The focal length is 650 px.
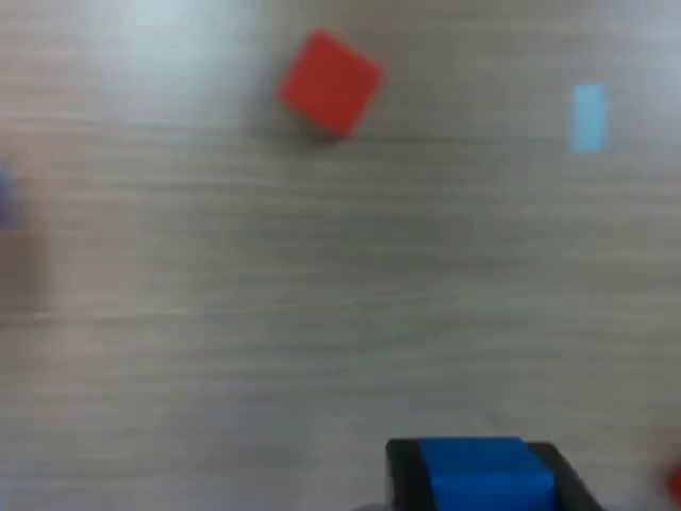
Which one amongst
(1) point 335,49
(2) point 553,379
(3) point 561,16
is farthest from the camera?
(2) point 553,379

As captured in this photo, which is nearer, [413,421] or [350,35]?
[350,35]

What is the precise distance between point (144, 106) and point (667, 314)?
8.19 inches

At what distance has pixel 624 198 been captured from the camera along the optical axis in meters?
0.239

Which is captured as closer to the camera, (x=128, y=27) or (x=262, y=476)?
(x=128, y=27)

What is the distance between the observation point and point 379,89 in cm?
23.3

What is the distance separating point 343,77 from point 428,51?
0.135 ft

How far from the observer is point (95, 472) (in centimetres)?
26.4

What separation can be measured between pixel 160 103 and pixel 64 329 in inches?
3.71

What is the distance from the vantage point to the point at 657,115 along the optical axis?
0.766 ft

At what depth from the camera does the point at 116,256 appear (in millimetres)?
247

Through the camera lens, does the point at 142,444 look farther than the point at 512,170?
Yes

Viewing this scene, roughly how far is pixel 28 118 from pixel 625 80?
213mm

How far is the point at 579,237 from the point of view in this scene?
0.242 m

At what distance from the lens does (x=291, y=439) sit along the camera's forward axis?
0.260m

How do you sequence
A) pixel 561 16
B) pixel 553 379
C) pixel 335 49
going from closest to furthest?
pixel 335 49 → pixel 561 16 → pixel 553 379

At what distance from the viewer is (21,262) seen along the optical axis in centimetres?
24.8

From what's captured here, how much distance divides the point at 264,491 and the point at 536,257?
14.2 centimetres

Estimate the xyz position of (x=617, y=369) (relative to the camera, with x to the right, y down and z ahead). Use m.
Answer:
(0.106, 0.043, 0.251)

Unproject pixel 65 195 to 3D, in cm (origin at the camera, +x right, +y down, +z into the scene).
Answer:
(-10.1, -2.3, 24.2)

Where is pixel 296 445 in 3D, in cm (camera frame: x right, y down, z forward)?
(-1.7, 7.5, 26.0)

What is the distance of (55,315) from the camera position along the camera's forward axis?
25.2 cm

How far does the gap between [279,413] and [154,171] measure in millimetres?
105
